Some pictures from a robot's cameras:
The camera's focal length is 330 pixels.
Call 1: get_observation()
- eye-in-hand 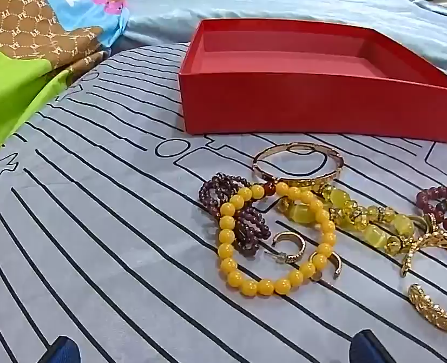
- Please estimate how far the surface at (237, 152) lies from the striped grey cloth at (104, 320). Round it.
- 14 cm
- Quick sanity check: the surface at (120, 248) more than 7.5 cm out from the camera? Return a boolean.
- true
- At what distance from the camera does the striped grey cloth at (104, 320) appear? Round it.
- 13 cm
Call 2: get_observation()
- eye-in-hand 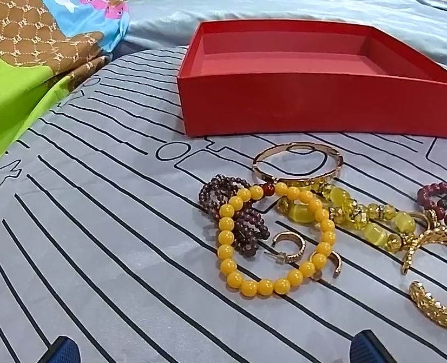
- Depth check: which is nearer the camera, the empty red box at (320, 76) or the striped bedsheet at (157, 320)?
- the striped bedsheet
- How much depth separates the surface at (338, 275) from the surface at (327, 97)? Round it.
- 8 cm
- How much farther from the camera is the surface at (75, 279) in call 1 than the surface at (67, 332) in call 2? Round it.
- 2 cm
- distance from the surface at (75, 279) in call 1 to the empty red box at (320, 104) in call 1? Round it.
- 20 cm
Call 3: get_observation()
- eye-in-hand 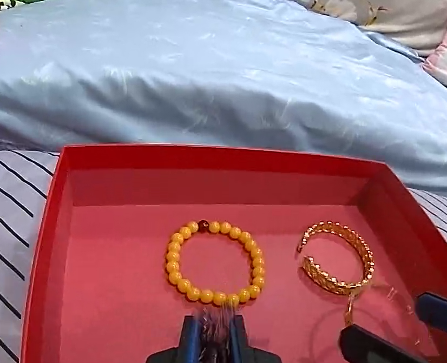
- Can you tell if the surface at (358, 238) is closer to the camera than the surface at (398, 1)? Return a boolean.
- true
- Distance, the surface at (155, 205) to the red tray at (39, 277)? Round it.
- 11 cm
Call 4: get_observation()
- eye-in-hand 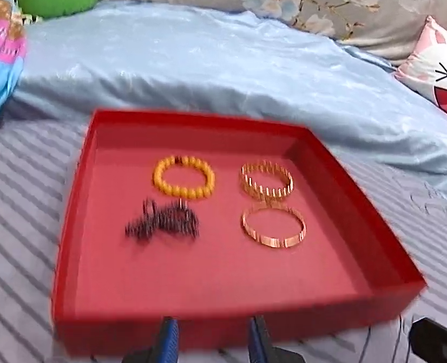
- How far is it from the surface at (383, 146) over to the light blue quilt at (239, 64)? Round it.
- 30 cm
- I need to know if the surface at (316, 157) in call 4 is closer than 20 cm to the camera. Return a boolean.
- false
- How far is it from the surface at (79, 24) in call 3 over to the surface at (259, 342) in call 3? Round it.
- 52 cm
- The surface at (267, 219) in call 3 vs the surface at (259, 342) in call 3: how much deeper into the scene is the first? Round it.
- 7 cm
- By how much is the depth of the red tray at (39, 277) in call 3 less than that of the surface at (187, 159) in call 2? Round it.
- 11 cm
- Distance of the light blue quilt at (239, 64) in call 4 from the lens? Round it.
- 61 cm
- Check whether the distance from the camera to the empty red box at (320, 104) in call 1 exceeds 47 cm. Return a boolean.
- false
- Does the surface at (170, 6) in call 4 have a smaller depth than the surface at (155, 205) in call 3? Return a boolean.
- false
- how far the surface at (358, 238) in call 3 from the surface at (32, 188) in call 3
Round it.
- 24 cm
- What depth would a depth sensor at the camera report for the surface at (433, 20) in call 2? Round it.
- 71 cm
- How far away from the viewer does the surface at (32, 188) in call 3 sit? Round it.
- 22 cm
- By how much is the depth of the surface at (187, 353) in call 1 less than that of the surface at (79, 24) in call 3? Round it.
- 34 cm
